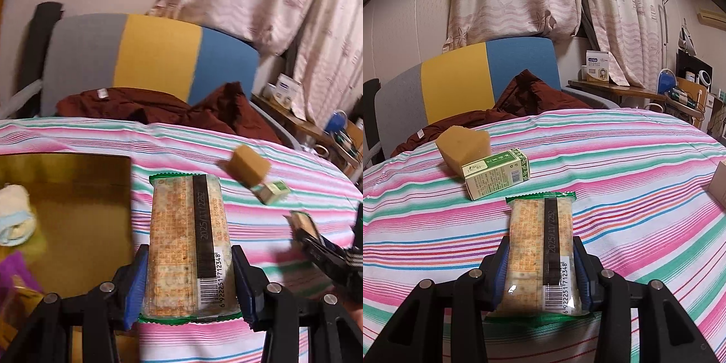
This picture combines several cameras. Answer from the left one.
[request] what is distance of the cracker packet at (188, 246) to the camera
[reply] 4.3 inches
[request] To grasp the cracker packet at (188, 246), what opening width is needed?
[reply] 1.9 inches
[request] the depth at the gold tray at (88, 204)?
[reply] 9.3 inches
